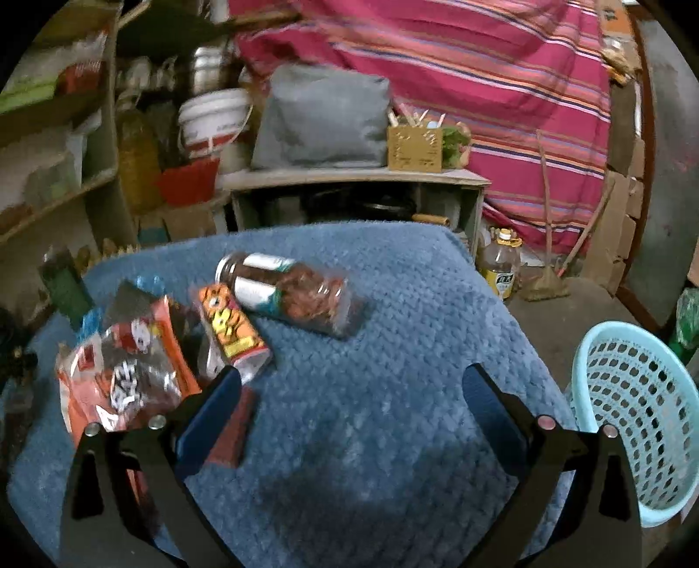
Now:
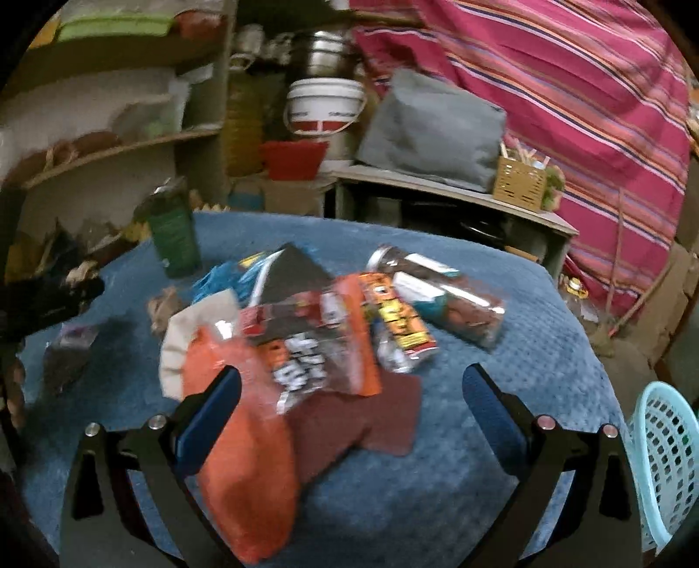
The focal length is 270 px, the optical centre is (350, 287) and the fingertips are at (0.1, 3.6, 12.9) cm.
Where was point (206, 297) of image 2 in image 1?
[80, 343]
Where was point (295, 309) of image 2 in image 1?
[114, 342]
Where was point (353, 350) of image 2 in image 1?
[167, 369]
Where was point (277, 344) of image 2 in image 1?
[110, 374]
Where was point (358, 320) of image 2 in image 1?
[171, 339]
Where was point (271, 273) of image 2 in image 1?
[112, 311]
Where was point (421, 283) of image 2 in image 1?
[256, 285]
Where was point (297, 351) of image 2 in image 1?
[121, 377]
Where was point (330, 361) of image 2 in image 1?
[145, 382]
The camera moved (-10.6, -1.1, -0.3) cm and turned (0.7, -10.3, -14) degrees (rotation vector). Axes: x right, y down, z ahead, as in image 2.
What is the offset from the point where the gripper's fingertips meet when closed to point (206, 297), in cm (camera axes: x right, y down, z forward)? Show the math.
Same point in image 1: (80, 343)
Lens distortion: too large to triangulate
Estimated depth ≈ 19.2 cm
Right of the camera ≈ -11.4 cm
Down from the camera ≈ 0.8 cm
From the fingertips = (right, down, depth) - fingertips = (-11.4, 0.8, 19.2) - (0.1, 3.6, 12.9) = (-11.5, -2.8, 6.3) cm
Between the fingers? no
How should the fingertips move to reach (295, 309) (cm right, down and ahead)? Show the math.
Same point in image 1: (114, 342)
Lens distortion: too large to triangulate
Estimated depth ≈ 15.5 cm
Right of the camera = (x - centre x) × depth / focal length = (295 - 350) × 15.5 / 270 = -3.2 cm
Down from the camera = (y - centre y) × depth / focal length = (309 - 287) × 15.5 / 270 = 1.3 cm
From the fingertips = (right, down, depth) - fingertips = (-3.2, 1.3, 15.5) - (0.1, 3.6, 12.9) = (-3.3, -2.3, 2.6) cm
Between the fingers? no
